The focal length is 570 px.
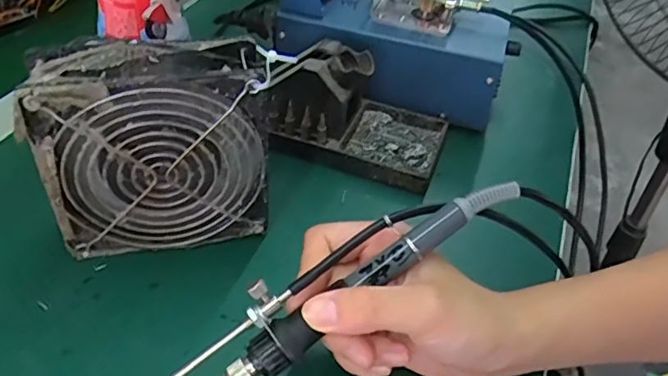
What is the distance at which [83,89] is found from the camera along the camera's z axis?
274mm

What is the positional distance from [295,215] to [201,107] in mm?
114

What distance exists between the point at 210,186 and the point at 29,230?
122mm

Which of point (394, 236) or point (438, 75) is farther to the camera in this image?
point (438, 75)

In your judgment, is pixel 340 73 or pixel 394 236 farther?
pixel 340 73

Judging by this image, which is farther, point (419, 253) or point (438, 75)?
point (438, 75)

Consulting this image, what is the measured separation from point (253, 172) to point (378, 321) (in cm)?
12.9

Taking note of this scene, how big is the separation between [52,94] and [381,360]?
7.85 inches

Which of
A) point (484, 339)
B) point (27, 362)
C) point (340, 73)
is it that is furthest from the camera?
point (340, 73)

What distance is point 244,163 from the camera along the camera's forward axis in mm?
324

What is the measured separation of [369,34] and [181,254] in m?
0.218

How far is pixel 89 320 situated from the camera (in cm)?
31.7

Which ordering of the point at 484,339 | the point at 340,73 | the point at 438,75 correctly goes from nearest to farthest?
the point at 484,339 → the point at 340,73 → the point at 438,75

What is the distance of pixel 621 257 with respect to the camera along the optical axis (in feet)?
2.889

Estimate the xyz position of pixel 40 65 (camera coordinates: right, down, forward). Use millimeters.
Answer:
(-150, -63, 293)

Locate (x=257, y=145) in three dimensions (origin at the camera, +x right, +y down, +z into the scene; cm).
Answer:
(-4.3, -2.4, 31.9)

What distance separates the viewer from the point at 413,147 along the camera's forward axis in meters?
0.441

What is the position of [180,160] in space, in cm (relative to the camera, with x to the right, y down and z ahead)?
(-8.4, -1.5, 31.4)

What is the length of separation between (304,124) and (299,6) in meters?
0.097

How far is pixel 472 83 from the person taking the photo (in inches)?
17.15

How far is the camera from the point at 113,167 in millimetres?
305

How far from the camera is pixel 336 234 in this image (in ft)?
0.925

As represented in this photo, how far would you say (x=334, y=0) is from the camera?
47.0 centimetres
